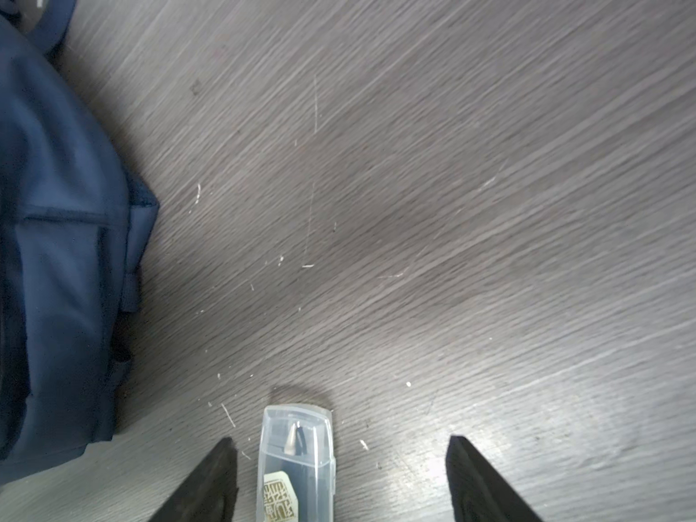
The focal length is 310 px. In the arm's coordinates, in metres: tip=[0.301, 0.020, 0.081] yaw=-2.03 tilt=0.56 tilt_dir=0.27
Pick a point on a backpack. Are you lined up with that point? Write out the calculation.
Backpack: pixel (42, 215)
Spot straight below the gripper: (407, 372)
Offset right in the picture ≈ -0.188 m
Offset up in the picture ≈ 0.076 m
Picture right, in the arm's axes = (cos(yaw), sin(yaw)) = (cos(-2.03), sin(-2.03)) = (-0.443, -0.896)
Picture up, in the arm's axes = (-sin(yaw), cos(yaw)) = (0.896, -0.443)
Move = offset right · picture right + offset up · picture up = -0.188 · (-0.443, -0.896) + 0.076 · (0.896, -0.443) = (0.151, 0.135) m
Goal = tip + move = (0.301, 0.020) + (0.151, 0.135) = (0.452, 0.155) m
Distance to move = √(0.151² + 0.135²) = 0.203 m
Lined up (within 0.02 m)? 0.203 ≥ 0.02, so no
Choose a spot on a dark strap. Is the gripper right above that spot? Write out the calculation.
Dark strap: pixel (48, 33)
Spot straight below the gripper: (407, 372)
Offset right in the picture ≈ -0.270 m
Offset up in the picture ≈ 0.211 m
Picture right, in the arm's axes = (cos(yaw), sin(yaw)) = (cos(-2.03), sin(-2.03)) = (-0.443, -0.896)
Picture up, in the arm's axes = (-sin(yaw), cos(yaw)) = (0.896, -0.443)
Move = offset right · picture right + offset up · picture up = -0.270 · (-0.443, -0.896) + 0.211 · (0.896, -0.443) = (0.309, 0.148) m
Goal = tip + move = (0.301, 0.020) + (0.309, 0.148) = (0.610, 0.168) m
Distance to move = √(0.309² + 0.148²) = 0.343 m
Lined up (within 0.02 m)? 0.343 ≥ 0.02, so no
